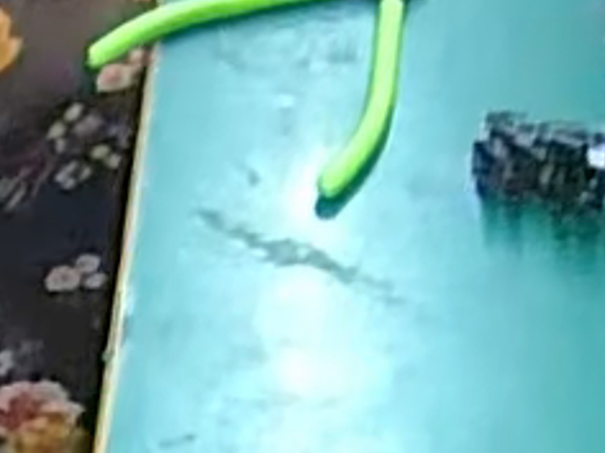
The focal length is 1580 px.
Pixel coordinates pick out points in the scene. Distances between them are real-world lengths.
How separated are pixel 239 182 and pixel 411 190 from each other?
0.058 m

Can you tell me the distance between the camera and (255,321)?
0.496m

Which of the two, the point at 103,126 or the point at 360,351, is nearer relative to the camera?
the point at 360,351

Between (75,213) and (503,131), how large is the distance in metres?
0.419

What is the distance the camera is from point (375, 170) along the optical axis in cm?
54.0

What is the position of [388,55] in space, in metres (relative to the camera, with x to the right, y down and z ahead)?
(0.032, -0.064, 0.588)

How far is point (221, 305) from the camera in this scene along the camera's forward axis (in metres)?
0.502

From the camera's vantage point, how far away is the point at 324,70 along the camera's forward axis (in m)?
0.580

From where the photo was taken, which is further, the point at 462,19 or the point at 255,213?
the point at 462,19

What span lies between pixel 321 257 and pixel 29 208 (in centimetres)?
41.2

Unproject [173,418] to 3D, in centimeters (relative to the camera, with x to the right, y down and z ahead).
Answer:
(-3.9, 5.8, 47.3)

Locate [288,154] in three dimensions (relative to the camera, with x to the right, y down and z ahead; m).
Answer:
(-0.005, -0.025, 0.549)

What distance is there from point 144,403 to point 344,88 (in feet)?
0.507

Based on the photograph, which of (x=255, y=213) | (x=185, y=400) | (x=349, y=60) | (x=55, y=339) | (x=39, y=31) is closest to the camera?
(x=185, y=400)

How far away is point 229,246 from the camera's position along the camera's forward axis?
0.518 m

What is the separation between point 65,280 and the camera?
0.943 metres

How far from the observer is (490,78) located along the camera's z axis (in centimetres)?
57.5

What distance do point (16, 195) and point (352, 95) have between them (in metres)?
0.359

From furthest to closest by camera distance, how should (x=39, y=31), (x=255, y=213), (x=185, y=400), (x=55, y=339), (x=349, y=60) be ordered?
(x=55, y=339), (x=39, y=31), (x=349, y=60), (x=255, y=213), (x=185, y=400)

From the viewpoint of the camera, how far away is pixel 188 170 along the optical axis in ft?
1.768

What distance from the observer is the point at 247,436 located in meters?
0.468

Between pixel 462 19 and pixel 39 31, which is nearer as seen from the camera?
pixel 462 19

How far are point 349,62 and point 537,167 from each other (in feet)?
0.301
